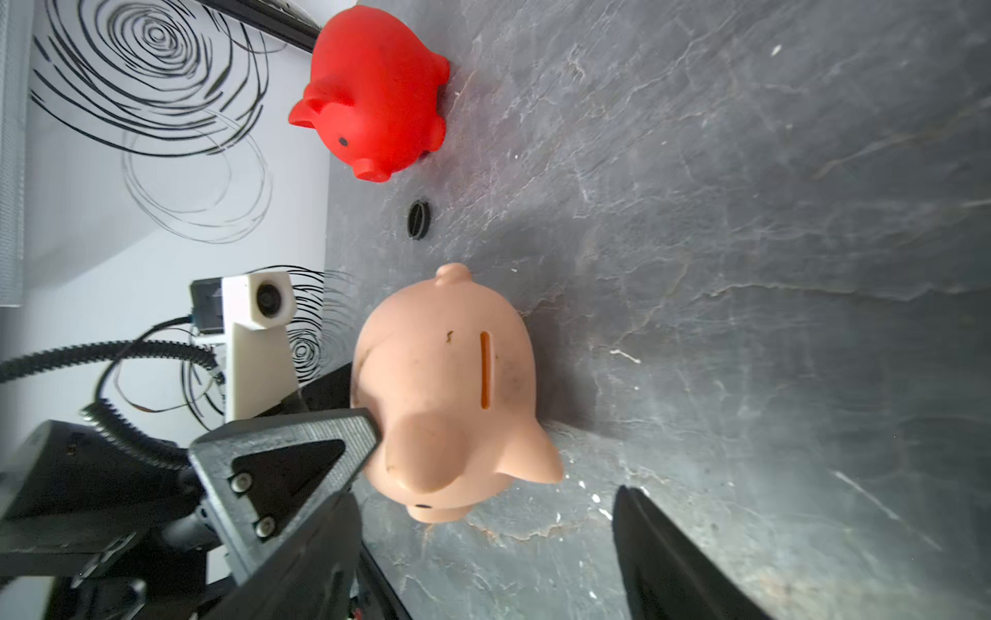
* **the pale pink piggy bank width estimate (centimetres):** 7.8
